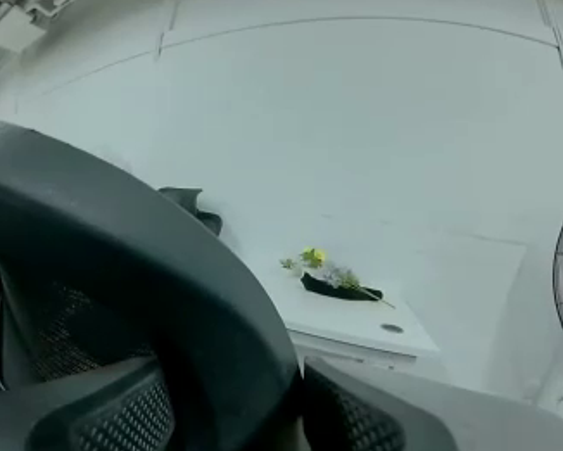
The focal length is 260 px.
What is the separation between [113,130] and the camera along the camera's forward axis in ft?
5.996

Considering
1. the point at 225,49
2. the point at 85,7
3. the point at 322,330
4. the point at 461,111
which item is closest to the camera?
the point at 322,330

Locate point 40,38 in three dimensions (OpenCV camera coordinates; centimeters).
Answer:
(-357.4, -298.3, 239.2)

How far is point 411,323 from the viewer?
0.936 m

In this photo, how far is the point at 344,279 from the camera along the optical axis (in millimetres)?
1217

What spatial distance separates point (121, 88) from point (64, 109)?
96.0 centimetres

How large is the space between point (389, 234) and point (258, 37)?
1509 mm

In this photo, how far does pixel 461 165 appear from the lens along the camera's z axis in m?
1.261

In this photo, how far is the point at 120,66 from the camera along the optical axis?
72.95 inches

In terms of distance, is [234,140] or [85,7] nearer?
[234,140]

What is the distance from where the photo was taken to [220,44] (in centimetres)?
160.9

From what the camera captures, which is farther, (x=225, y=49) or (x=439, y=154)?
(x=225, y=49)

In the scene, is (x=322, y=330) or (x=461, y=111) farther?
(x=461, y=111)

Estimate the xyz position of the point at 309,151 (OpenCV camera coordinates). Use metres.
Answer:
(0.167, -0.417, 1.448)

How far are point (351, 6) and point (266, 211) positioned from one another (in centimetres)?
146.2

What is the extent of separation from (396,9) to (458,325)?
1.873 meters

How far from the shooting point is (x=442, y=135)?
128.5cm

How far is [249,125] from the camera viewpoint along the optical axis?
1535 millimetres

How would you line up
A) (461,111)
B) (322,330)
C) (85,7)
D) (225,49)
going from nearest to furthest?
(322,330) → (461,111) → (225,49) → (85,7)

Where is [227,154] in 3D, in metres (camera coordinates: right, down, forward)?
(-0.333, -0.448, 1.567)

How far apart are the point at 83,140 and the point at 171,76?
1110mm

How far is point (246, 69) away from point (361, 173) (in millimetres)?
1004

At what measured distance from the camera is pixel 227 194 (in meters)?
1.557
